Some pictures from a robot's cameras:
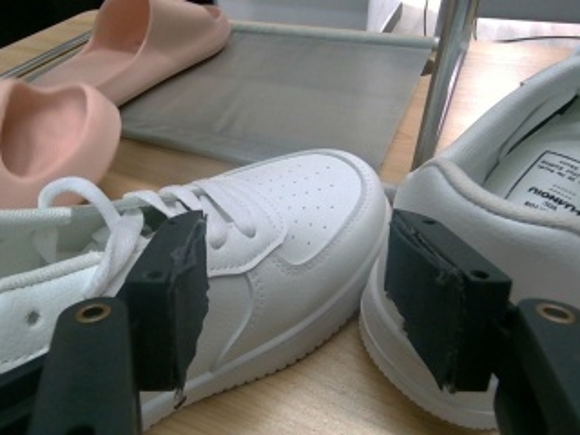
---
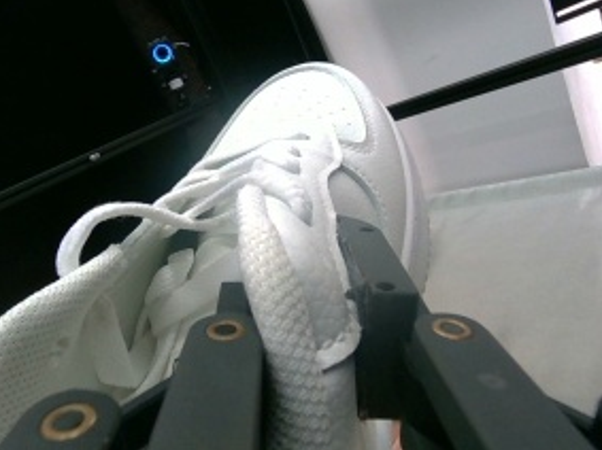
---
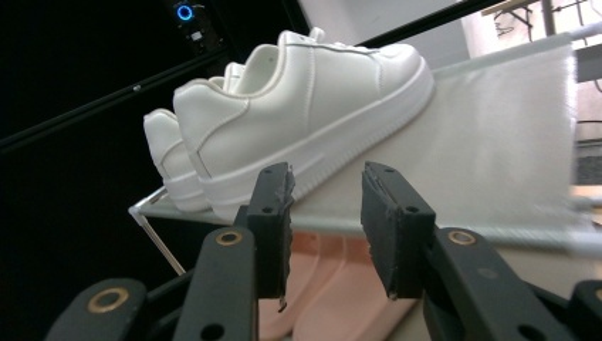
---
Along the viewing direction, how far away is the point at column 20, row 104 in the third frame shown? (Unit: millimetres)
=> 947
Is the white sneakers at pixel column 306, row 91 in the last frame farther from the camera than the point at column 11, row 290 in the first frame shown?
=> Yes
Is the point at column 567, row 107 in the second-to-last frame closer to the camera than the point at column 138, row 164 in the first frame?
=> No
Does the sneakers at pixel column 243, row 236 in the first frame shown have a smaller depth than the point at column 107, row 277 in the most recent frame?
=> Yes
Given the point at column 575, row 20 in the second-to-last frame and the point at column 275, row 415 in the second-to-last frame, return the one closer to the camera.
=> point at column 275, row 415 in the second-to-last frame
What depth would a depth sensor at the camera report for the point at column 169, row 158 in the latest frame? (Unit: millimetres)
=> 269
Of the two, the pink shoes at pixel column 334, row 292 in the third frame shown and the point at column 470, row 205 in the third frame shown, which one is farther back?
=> pink shoes at pixel column 334, row 292 in the third frame shown
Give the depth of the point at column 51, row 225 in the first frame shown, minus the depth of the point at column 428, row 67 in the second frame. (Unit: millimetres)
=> -1517
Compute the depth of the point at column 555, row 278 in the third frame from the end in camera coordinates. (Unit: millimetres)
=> 116
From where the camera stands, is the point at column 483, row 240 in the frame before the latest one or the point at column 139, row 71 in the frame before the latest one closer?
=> point at column 483, row 240 in the frame before the latest one
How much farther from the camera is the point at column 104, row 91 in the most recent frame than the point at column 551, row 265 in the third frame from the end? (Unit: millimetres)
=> 994
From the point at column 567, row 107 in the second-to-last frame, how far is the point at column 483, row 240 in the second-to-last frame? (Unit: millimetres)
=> 1406
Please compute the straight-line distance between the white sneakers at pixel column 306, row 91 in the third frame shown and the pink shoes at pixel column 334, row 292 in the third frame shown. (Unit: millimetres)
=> 225
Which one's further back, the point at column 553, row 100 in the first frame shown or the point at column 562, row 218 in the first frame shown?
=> point at column 553, row 100 in the first frame shown
